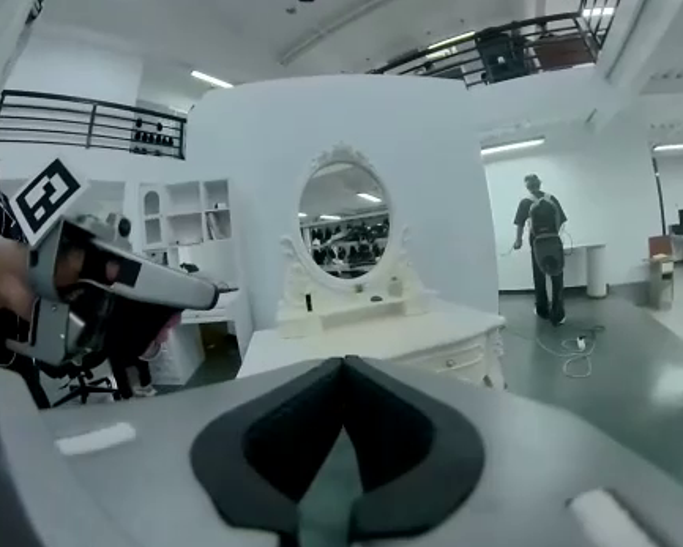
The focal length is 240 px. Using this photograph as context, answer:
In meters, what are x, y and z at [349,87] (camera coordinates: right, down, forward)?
(0.055, -1.326, 1.402)

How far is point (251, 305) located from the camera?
2283 mm

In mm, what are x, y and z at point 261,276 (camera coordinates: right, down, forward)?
(-753, 40, 2197)

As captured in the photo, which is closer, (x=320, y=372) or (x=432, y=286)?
(x=320, y=372)

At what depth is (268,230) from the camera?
81.62 inches

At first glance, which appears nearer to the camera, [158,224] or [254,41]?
[158,224]

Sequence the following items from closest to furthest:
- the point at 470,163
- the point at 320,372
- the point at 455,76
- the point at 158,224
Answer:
the point at 320,372, the point at 470,163, the point at 158,224, the point at 455,76

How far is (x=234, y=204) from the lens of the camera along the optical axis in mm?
2139

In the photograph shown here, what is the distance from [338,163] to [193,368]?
2.55 meters

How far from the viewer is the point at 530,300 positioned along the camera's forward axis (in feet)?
10.36

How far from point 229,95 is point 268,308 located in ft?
8.07

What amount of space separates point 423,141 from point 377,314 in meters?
0.99

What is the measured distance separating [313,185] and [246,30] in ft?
16.71

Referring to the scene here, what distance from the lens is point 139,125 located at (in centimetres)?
258.0

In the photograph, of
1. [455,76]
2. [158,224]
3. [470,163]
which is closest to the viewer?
[470,163]

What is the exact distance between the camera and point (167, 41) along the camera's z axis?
2448 millimetres

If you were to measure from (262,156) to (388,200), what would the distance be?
4.871 ft

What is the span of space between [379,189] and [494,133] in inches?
126.05

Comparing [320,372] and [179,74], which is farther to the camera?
[179,74]

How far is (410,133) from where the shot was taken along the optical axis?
1.22 metres

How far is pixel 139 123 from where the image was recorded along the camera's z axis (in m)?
2.56

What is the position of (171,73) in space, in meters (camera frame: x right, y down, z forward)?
(-3.262, -3.609, 2.958)

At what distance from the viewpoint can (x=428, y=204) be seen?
3.920ft
